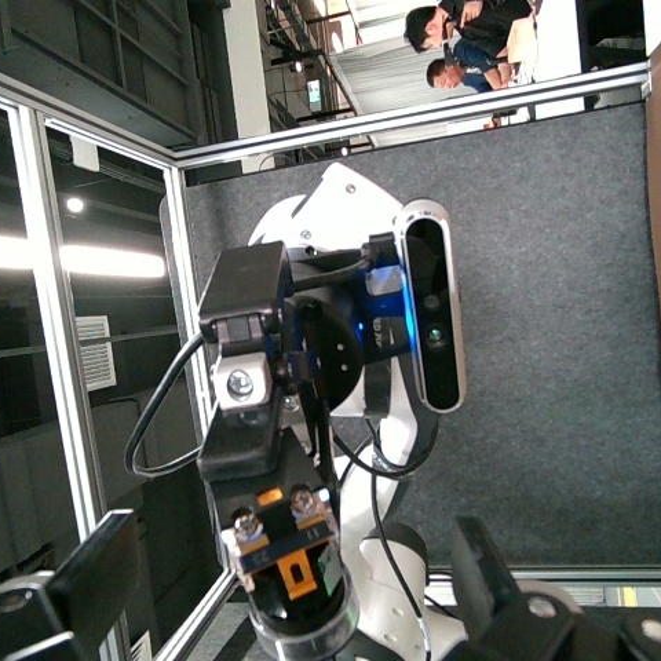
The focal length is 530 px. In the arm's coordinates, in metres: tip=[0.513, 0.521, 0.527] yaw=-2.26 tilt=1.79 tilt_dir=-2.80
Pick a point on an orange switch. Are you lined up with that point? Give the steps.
Orange switch: at (287, 547)
Spot straight below the gripper: right of the picture
Error right in the picture ≈ -0.014 m
Error up in the picture ≈ 0.006 m
Picture right, in the arm's axes = (cos(yaw), sin(yaw)) = (cos(-2.26), sin(-2.26)) = (-0.636, -0.772)
Picture up, in the arm's axes = (-sin(yaw), cos(yaw)) = (0.772, -0.636)
Move = error right × picture right + error up × picture up = -0.014 × (-0.636, -0.772) + 0.006 × (0.772, -0.636) = (0.014, 0.007) m
Target = tip + move = (0.513, 0.521) + (0.014, 0.007) = (0.527, 0.528) m
Distance to move = √(0.014² + 0.007²) = 0.016 m
Lined up (within 0.02 m)? 0.016 < 0.02, so yes
